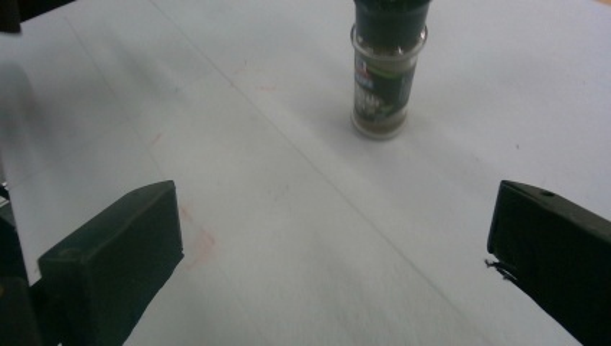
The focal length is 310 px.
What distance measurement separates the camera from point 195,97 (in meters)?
0.278

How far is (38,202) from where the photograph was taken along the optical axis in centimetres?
24.0

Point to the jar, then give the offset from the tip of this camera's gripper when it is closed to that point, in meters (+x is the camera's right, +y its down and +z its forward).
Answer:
[385,80], offset (0.038, -0.061, 0.070)

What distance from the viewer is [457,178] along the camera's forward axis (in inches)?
8.27

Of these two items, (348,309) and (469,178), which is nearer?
(348,309)

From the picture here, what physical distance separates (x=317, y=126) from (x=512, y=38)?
0.619ft

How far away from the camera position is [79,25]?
0.359 m

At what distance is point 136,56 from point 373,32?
266mm

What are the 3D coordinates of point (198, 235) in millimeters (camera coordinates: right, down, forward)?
(-72, 43, 211)

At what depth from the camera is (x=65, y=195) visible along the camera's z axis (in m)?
0.240

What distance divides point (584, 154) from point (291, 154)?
198 millimetres

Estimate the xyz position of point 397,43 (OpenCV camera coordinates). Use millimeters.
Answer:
(48, -67, 162)

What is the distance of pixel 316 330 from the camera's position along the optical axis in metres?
0.173

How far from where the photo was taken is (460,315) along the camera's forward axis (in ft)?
0.554

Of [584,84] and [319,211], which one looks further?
[584,84]

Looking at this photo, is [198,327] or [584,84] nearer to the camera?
[198,327]

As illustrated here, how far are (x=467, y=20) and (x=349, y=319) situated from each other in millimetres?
278

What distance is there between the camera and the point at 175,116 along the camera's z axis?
10.62 inches
